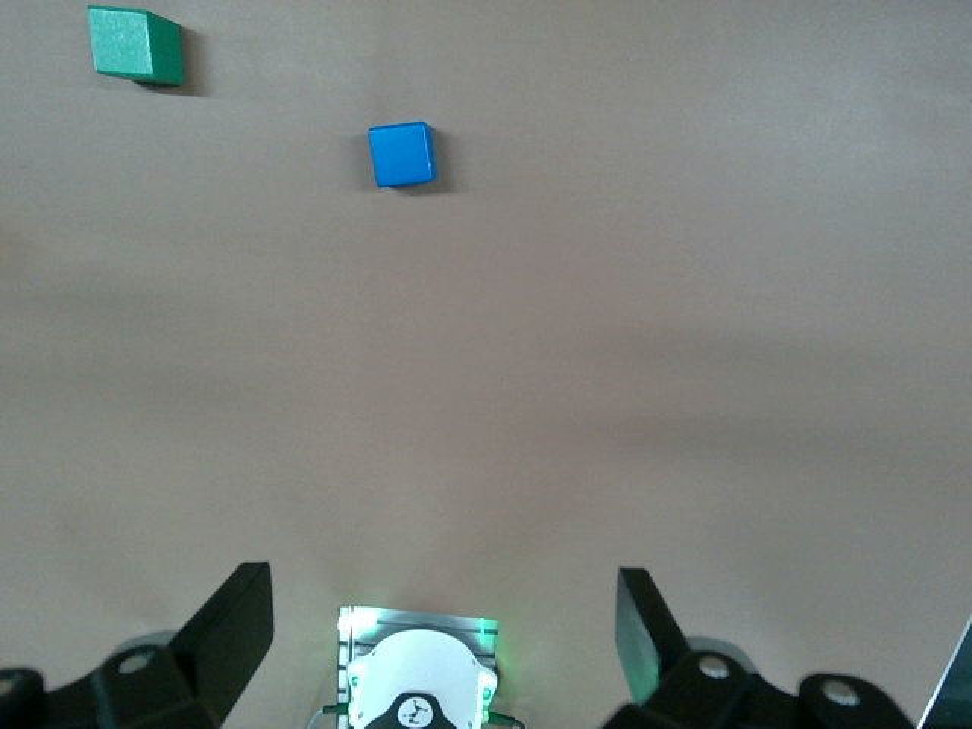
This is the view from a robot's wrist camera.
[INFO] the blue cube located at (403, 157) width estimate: 0.057 meters
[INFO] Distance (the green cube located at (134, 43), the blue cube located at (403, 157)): 0.234 meters
